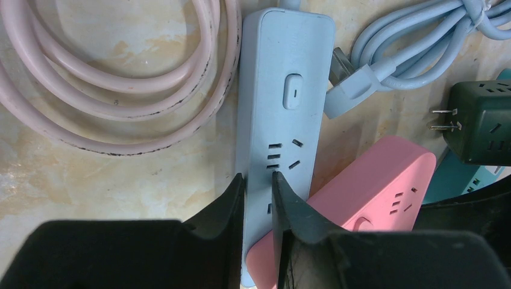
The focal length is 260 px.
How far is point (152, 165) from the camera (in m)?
0.147
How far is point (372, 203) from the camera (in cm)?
14.9
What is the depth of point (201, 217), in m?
0.083
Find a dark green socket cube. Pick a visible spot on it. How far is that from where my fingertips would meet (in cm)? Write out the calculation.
Where the fingertips would meet: at (259, 178), depth ≈ 14.9 cm
Dark green socket cube: at (478, 141), depth ≈ 19.4 cm
Forward = object depth − fingertip depth = 19.4 − 14.9 = 4.5 cm
Right of the fingertips ≈ 16.5 cm
Down from the fingertips ≈ -2.2 cm
Straight-line distance = √(forward² + right² + down²) = √(4.5² + 16.5² + (-2.2)²) = 17.2 cm
